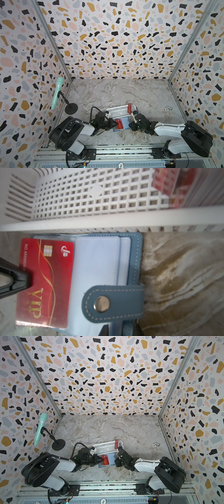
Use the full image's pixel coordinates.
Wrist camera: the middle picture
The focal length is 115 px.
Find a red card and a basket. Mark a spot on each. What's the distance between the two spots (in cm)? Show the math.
Red card: at (44, 282), depth ≈ 12.2 cm
Basket: at (84, 199), depth ≈ 13.0 cm
Difference across the image ≈ 9.6 cm
Depth difference = 13.0 - 12.2 = 0.8 cm
Total distance = sqrt(difference across the image^2 + depth difference^2) = sqrt(9.6^2 + 0.8^2) = 9.6 cm
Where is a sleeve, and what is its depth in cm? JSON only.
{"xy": [97, 270], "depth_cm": 10.8}
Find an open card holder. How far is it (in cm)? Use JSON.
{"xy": [134, 263], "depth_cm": 9.6}
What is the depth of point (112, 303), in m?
0.07
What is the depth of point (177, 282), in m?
0.09
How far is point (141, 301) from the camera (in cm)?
8.2
